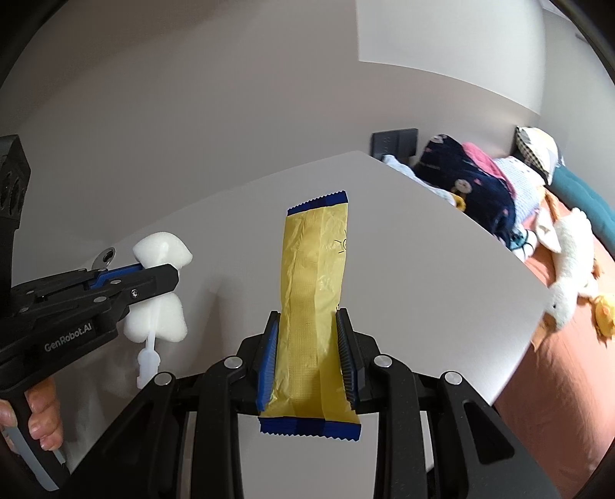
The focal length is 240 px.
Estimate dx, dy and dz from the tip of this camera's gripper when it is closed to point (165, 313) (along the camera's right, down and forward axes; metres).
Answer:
(-0.101, 0.002, 0.011)

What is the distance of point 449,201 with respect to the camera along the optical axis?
39.7 centimetres

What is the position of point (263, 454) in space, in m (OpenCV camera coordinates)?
(-0.037, 0.161, 0.143)

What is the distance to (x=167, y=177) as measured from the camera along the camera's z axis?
33.5 cm

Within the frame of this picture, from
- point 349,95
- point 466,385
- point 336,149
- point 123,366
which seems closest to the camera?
point 466,385

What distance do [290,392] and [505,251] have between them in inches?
14.30

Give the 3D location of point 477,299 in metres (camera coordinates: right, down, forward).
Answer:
(0.200, 0.047, 0.224)

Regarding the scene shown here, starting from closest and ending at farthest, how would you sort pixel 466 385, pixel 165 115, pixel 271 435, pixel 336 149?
pixel 466 385 → pixel 271 435 → pixel 165 115 → pixel 336 149

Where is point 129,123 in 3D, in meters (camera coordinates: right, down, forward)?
(-0.274, -0.209, 0.237)

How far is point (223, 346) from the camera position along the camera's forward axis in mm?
213

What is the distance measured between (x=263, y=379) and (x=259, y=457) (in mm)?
142

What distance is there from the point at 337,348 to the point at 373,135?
1.751ft

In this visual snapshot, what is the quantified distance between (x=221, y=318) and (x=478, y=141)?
1146mm

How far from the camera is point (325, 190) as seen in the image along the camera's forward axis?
0.387 meters

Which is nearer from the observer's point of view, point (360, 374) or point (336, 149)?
point (360, 374)

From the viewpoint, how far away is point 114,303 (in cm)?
8.3

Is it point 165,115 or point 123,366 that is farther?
point 165,115

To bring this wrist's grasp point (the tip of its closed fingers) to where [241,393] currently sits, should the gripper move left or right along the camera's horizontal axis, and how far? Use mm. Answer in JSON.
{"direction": "left", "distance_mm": 23}

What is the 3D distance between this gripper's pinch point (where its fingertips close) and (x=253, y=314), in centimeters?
12.4

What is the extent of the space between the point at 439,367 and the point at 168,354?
10.77 inches

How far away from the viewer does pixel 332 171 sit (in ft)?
1.427

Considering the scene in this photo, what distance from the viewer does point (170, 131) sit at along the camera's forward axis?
0.289 m

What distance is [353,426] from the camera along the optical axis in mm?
75

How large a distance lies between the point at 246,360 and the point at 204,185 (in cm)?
38.6

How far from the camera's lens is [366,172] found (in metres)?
0.425

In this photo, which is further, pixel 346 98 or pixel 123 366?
pixel 346 98

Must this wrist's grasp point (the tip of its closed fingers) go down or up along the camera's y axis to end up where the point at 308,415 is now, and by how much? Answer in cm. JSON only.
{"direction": "down", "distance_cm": 2.6}
